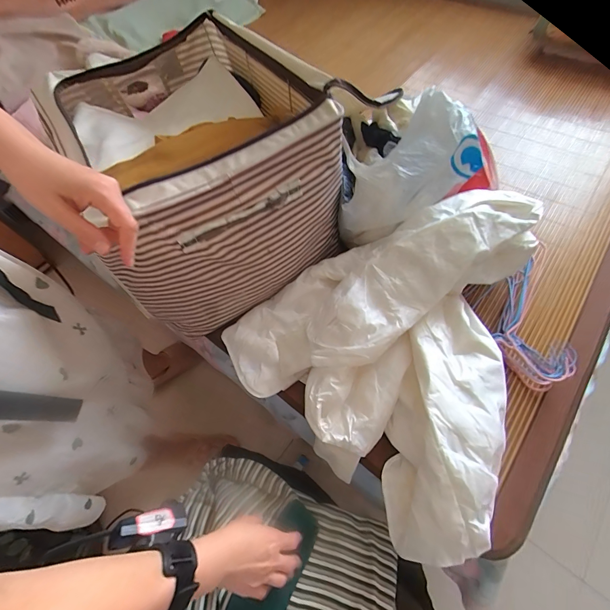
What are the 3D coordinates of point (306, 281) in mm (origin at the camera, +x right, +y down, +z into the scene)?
(2, -46, 600)

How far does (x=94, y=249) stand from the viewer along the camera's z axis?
0.29 metres

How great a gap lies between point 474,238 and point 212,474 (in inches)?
24.26

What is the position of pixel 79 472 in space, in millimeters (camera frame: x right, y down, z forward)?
(-381, 284, 517)

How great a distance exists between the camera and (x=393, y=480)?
1.574 ft

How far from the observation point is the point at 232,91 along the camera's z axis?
0.71 meters

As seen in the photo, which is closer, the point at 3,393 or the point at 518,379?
the point at 3,393

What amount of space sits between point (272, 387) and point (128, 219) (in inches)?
14.67

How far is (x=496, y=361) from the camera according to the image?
0.47 metres

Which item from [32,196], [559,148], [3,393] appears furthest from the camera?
[559,148]

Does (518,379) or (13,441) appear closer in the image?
(13,441)

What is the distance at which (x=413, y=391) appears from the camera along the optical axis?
50.2 cm

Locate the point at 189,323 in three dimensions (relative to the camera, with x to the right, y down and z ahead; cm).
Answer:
(-22.7, 3.7, 59.9)

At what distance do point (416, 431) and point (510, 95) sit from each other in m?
1.32

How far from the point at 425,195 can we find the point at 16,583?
0.66 m

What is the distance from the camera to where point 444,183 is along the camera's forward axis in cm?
56.3

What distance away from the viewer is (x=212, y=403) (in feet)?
4.80

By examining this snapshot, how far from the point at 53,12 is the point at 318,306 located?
5.470 feet

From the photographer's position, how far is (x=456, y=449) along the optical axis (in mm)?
396

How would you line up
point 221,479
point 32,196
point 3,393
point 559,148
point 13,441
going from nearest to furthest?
point 32,196 → point 3,393 → point 13,441 → point 221,479 → point 559,148

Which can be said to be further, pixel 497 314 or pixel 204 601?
pixel 497 314

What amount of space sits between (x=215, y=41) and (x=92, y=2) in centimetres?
118.1

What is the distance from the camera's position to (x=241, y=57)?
2.166 feet
